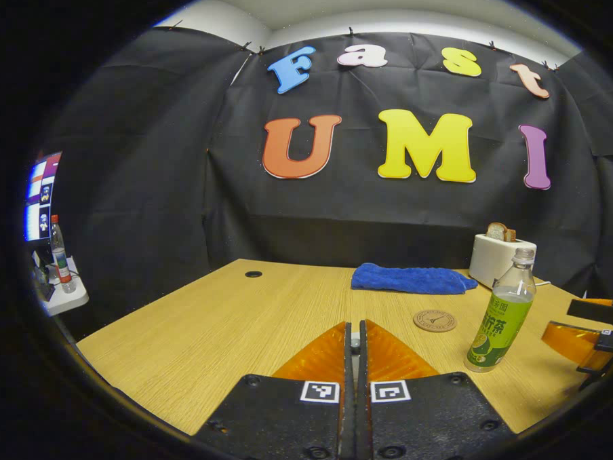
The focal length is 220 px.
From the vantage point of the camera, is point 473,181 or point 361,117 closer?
point 473,181

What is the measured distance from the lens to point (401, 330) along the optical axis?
30.9 cm

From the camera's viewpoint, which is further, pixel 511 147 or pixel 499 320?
pixel 511 147

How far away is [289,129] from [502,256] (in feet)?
2.79

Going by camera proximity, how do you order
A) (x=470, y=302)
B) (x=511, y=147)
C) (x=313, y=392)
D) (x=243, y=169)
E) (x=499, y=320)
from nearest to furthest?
(x=313, y=392), (x=499, y=320), (x=470, y=302), (x=511, y=147), (x=243, y=169)

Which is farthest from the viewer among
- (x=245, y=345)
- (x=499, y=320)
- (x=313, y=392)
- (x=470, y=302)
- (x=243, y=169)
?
(x=243, y=169)

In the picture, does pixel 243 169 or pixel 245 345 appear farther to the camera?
pixel 243 169

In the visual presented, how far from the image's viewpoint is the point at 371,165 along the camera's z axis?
655mm

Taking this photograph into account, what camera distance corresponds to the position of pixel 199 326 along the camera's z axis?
0.33m

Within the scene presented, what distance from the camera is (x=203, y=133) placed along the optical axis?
79.6 cm

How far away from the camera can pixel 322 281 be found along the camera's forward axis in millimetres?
574

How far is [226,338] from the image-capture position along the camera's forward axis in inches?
11.92

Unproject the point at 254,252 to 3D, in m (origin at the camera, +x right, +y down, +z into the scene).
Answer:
(-0.206, 0.095, 0.831)

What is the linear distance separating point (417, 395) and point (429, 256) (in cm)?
65.9

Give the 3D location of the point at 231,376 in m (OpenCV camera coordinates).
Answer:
(-0.113, 0.209, 0.210)

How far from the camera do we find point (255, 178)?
2.620ft

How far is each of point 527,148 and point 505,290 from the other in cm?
73.4

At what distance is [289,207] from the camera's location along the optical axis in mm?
750

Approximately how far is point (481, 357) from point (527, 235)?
0.64m

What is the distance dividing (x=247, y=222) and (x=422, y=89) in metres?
0.89

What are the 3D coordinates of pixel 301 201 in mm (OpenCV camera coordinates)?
(-19, -109, 737)

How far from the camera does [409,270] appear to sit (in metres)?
0.55

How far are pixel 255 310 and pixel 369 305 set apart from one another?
23.9 centimetres
